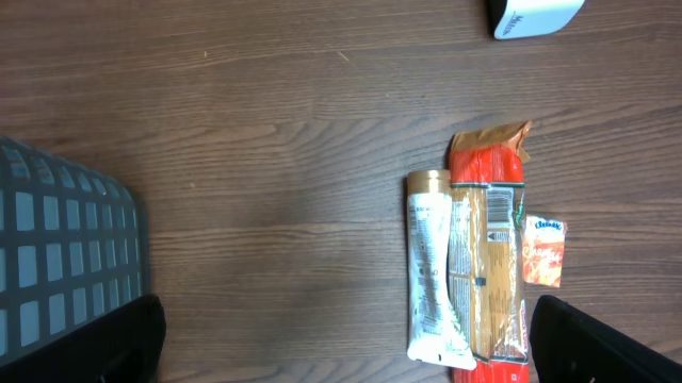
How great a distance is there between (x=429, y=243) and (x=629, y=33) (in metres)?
0.375

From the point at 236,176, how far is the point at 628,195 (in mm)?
474

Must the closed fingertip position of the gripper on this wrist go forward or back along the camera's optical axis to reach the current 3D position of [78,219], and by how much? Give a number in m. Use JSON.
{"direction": "forward", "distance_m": 0.183}

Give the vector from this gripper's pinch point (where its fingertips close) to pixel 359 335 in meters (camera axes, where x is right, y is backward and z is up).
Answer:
(0.020, -0.306, -0.132)

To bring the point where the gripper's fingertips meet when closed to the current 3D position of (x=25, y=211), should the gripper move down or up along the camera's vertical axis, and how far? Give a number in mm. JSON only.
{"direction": "up", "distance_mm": 22}

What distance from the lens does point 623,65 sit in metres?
0.427

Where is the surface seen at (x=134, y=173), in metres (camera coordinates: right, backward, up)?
(-0.255, -0.422, 0.023)

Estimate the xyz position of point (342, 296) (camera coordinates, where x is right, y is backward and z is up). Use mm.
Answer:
(0, -406, -121)

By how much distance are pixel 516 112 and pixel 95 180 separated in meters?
0.464

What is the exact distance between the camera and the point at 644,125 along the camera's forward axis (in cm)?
42.0

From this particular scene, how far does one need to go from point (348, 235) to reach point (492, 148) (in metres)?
0.187

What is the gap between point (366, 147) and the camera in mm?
421

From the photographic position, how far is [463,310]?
1.183 ft

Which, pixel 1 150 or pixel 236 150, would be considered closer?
pixel 1 150

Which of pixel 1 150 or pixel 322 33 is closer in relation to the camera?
pixel 1 150

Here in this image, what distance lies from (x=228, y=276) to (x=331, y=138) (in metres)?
0.205

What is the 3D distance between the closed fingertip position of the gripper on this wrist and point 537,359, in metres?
0.052

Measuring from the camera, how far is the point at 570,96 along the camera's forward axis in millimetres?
424

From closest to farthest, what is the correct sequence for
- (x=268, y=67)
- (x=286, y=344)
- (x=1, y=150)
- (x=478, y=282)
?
(x=1, y=150) → (x=478, y=282) → (x=286, y=344) → (x=268, y=67)

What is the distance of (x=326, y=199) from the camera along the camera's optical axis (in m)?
0.416

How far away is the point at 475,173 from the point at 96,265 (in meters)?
0.373

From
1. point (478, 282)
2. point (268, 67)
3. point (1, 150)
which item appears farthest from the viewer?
point (268, 67)

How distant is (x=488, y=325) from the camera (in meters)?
0.355

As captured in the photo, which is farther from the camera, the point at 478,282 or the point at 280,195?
the point at 280,195

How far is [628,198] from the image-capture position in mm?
412

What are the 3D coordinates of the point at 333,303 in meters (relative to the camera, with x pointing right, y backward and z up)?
(-0.012, -0.405, -0.130)

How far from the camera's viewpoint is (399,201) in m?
0.415
